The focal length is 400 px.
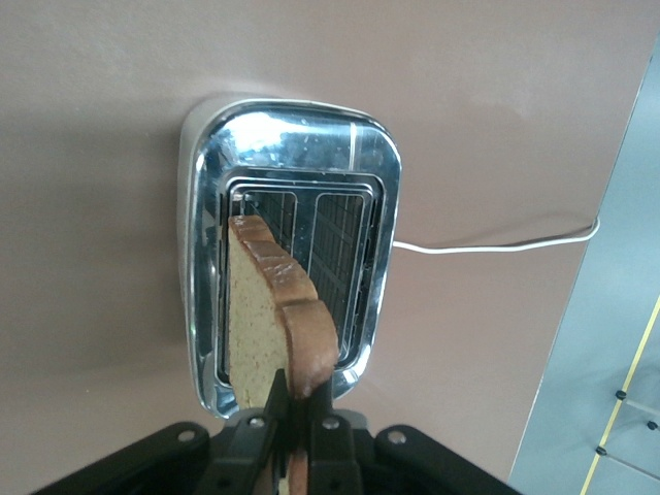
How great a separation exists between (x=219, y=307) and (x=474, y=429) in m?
0.679

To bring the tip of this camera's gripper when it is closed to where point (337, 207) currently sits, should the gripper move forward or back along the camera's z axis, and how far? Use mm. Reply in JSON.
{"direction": "forward", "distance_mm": 165}

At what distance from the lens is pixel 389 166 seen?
28.9 centimetres

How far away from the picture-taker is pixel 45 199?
372mm

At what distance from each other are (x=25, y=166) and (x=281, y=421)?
14.68 inches

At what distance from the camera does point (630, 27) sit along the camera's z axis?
56.1 cm

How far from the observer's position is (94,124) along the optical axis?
1.199 ft

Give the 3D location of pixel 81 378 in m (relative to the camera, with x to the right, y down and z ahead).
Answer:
(-0.282, 0.146, 0.445)

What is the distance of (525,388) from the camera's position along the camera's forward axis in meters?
0.783

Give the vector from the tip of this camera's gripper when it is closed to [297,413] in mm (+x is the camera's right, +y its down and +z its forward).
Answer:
(-1, -5, -30)

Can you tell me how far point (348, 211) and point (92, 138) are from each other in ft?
0.829

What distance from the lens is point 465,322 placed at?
25.57 inches

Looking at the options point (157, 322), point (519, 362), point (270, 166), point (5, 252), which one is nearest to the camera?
point (270, 166)

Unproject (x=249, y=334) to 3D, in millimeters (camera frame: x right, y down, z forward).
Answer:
(-39, 40, 185)

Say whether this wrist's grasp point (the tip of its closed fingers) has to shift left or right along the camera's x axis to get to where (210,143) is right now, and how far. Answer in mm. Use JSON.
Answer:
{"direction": "left", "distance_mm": 63}

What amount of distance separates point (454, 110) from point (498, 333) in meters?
0.396

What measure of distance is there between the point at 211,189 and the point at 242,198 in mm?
20

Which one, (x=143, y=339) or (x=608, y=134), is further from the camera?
(x=608, y=134)

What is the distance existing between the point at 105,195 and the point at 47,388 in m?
0.229

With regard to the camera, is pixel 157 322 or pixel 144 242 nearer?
pixel 144 242

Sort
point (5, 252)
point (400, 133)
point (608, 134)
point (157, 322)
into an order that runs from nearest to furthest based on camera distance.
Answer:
point (5, 252) < point (157, 322) < point (400, 133) < point (608, 134)

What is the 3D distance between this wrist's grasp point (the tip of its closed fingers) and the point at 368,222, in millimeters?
164

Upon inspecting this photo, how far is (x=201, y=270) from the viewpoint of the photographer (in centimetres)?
26.5

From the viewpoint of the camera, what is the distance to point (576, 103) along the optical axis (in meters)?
0.574

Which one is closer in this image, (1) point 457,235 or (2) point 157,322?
(2) point 157,322

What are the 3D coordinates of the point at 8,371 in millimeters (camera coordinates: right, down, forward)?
(-338, 128, 413)

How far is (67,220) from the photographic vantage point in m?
0.385
